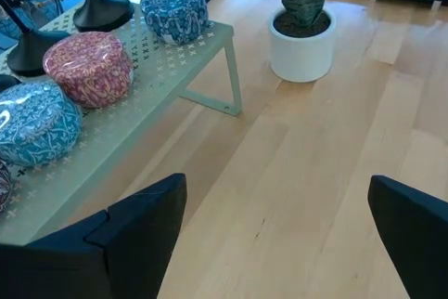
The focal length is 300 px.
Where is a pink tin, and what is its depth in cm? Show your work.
Pixel: (88, 65)
Opposite edges: (66, 38), (120, 97)
Apparent size = √((120 - 66)² + (97 - 38)²) = 80 px
Actual size ≈ 6.6 cm
Distance = focal length × actual size / apparent size = 300 × 6.6 / 80 = 24.8 cm
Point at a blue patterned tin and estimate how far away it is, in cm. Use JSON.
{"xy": [26, 123], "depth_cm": 19.9}
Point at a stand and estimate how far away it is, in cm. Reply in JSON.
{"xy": [107, 11], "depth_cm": 33.0}
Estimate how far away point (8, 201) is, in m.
0.204
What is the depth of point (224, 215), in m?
0.333
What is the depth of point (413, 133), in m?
0.375
